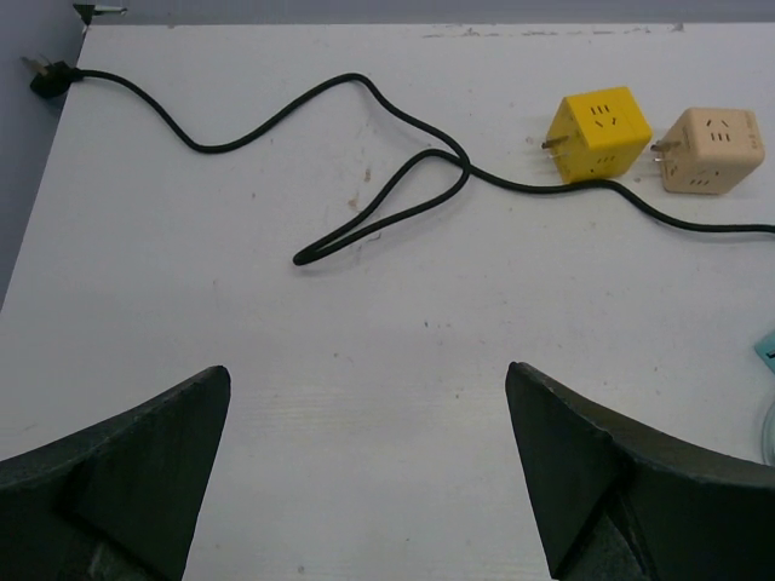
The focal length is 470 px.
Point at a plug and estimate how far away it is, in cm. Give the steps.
Location: (711, 148)
Opposite edges: (708, 108), (708, 193)
Size in the image = 193 - 108 = 85 px
Actual size: about 7.3 cm
Depth = focal length * actual size / size in the image = 470 * 7.3 / 85 = 40.4 cm
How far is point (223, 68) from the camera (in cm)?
49.1
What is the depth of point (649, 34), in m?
0.51
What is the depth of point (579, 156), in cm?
40.5
